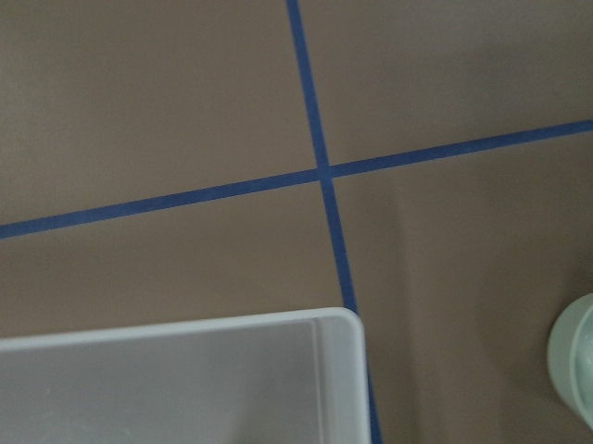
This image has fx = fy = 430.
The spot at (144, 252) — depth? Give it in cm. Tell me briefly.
32.4 cm or so.
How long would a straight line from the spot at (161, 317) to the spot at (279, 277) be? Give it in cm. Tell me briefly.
Straight line: 9.2 cm.
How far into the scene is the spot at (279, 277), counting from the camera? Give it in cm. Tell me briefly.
Somewhere near 32.9 cm.
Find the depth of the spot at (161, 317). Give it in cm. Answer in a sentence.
That's 32.0 cm.
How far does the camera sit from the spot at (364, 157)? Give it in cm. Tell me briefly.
34.4 cm or so.
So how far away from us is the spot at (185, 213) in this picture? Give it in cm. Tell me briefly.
32.9 cm from the camera.
